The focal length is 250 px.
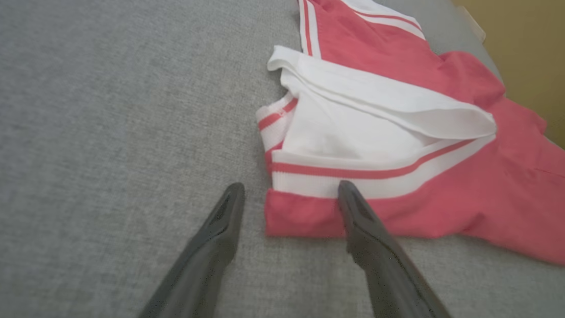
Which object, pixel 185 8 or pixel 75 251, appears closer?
pixel 75 251

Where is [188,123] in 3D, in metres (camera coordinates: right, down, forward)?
(-0.040, -0.015, 0.107)

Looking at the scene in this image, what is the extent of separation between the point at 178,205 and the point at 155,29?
0.096 meters

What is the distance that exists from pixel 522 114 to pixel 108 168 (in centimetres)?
40.1

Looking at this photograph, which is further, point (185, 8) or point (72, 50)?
point (185, 8)

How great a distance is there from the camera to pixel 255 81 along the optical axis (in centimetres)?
13.7

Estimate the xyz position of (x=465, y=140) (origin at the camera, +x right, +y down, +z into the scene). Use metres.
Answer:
(0.117, -0.012, 0.155)

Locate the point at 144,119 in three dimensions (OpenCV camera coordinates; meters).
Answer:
(-0.055, -0.016, 0.100)

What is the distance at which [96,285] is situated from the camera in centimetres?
6.9

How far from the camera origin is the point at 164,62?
11.9cm

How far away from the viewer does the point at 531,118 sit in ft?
0.937

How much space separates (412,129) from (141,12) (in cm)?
16.2

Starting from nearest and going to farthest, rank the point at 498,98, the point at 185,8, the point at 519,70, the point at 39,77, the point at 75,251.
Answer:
1. the point at 75,251
2. the point at 39,77
3. the point at 185,8
4. the point at 498,98
5. the point at 519,70

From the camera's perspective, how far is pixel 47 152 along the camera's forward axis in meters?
0.081

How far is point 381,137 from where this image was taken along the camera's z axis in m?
0.137

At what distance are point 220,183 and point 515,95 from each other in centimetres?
83.6

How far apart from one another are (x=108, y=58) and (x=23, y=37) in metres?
0.032

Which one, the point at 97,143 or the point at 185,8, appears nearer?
the point at 97,143

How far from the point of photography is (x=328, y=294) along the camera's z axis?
9.3 centimetres

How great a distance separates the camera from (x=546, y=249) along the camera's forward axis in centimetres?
15.1

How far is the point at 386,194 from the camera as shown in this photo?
11.9 centimetres

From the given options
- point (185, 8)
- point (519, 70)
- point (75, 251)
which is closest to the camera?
point (75, 251)

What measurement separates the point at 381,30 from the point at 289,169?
0.204 meters
